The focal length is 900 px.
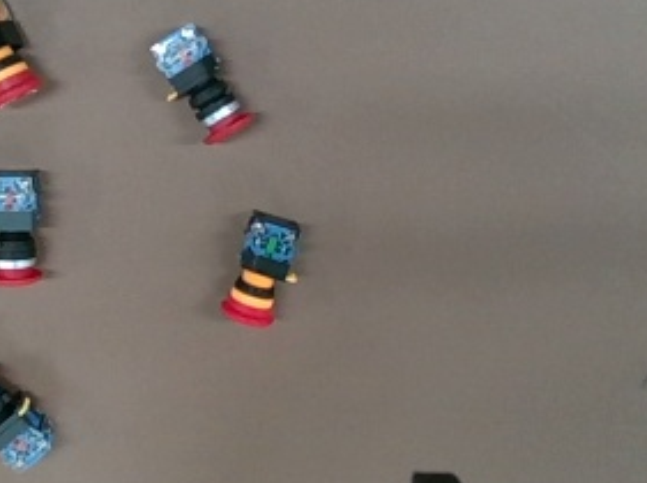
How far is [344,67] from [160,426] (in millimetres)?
298

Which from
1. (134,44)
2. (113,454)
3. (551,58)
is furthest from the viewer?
(113,454)

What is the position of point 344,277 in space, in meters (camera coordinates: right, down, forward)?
(0.013, 0.025, 0.656)

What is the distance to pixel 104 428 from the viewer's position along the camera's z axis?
66.5 cm

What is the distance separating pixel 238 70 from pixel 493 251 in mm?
226

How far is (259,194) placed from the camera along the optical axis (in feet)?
2.070

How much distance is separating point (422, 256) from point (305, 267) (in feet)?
0.278

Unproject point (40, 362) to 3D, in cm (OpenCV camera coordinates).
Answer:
(-20.9, 9.0, 64.5)

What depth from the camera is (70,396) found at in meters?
0.655

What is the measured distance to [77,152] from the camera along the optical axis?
607 millimetres

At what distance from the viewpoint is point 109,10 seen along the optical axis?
1.913 feet

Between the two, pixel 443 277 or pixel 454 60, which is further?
pixel 443 277

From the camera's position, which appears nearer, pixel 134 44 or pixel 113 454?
pixel 134 44

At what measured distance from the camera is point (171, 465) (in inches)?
26.76

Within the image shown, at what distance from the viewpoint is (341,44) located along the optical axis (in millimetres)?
610

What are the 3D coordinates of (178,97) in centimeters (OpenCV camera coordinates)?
(-10.0, -9.9, 60.5)

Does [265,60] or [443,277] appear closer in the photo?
[265,60]

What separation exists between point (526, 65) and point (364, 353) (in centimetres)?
23.5

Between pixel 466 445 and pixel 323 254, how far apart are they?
188 mm

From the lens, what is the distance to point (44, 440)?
640mm

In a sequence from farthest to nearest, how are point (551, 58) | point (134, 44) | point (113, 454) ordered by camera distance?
1. point (113, 454)
2. point (551, 58)
3. point (134, 44)

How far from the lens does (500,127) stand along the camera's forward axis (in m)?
0.640

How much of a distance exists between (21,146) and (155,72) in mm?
107
